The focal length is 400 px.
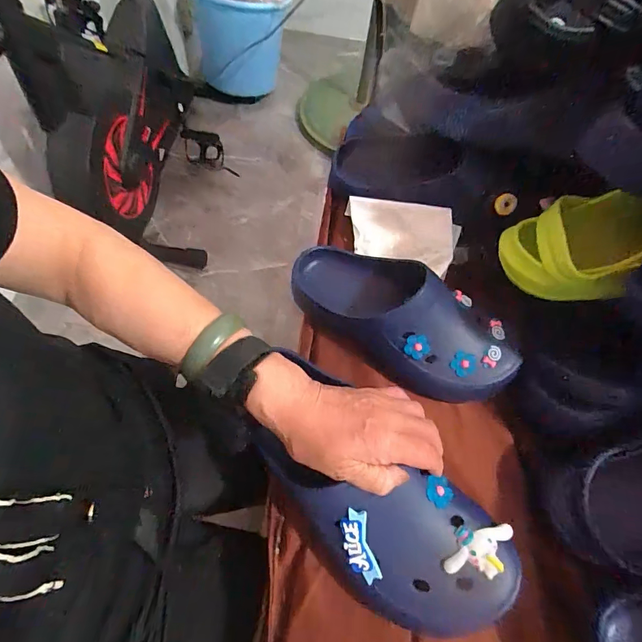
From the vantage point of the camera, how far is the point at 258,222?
1.325 m

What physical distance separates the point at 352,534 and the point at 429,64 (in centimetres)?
53.5

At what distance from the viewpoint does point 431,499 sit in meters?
0.325

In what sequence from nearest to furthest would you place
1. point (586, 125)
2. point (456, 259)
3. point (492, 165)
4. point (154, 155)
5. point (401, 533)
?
point (401, 533) → point (586, 125) → point (492, 165) → point (456, 259) → point (154, 155)

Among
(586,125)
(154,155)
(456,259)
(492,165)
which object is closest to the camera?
(586,125)

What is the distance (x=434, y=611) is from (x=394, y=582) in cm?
3.7

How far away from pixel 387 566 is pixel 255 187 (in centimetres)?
123.8

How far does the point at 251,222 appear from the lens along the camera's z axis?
4.355 ft

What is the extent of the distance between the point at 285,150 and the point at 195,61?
420 mm

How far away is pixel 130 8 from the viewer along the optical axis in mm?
1075

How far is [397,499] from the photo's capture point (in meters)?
0.330

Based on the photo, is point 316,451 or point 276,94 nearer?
point 316,451

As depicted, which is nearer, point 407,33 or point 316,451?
point 316,451

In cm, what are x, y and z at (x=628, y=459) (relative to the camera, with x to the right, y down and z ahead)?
(26.3, 11.8, 34.4)

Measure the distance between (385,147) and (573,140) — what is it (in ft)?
0.658

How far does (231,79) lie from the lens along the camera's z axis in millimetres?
1404

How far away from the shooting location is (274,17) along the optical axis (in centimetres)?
124.2

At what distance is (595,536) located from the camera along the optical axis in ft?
1.117

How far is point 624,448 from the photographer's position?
13.65 inches

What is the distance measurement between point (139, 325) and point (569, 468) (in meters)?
0.401

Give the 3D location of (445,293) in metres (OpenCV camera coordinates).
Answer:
(0.128, -0.028, 0.409)

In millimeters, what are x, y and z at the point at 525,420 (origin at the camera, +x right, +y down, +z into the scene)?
(201, 97, 393)

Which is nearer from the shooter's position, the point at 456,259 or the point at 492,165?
the point at 492,165
